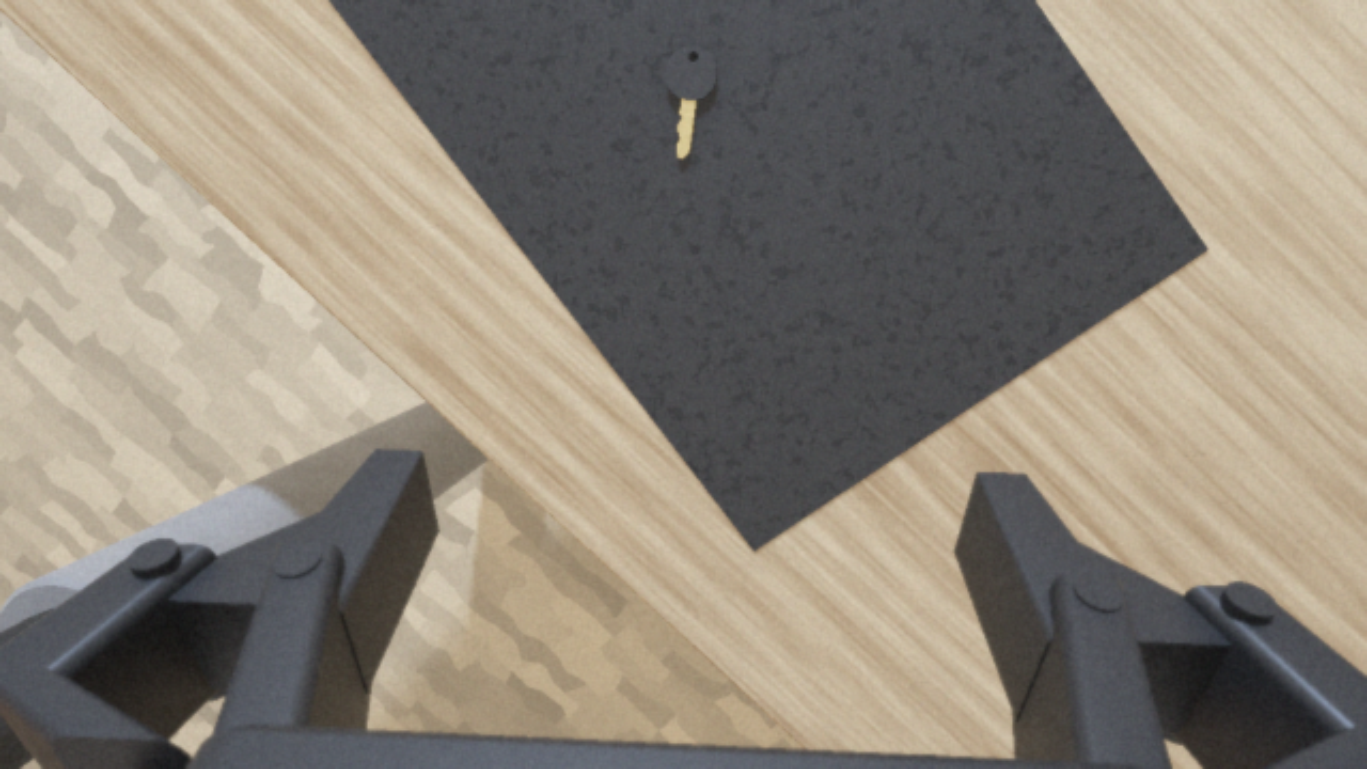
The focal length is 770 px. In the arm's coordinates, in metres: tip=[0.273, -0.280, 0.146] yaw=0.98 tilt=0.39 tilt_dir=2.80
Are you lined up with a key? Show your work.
Key: pixel (690, 88)
Spot straight below the gripper: (760, 319)
Gap right in the picture: about -0.033 m
Gap up in the picture: about 0.094 m
Picture right, in the arm's axes = (cos(yaw), sin(yaw)) = (cos(0.98), sin(0.98)) = (0.557, 0.830)
Picture up, in the arm's axes = (-sin(yaw), cos(yaw)) = (-0.830, 0.557)
Move = gap right * picture right + gap up * picture up = -0.033 * (0.557, 0.830) + 0.094 * (-0.830, 0.557) = (-0.096, 0.025) m
New position = tip + move = (0.273, -0.280) + (-0.096, 0.025) = (0.177, -0.255) m
Length of the move = sqrt((-0.096)^2 + 0.025^2) = 0.099 m
Lined up (within 0.02 m)? 0.099 >= 0.02, so no
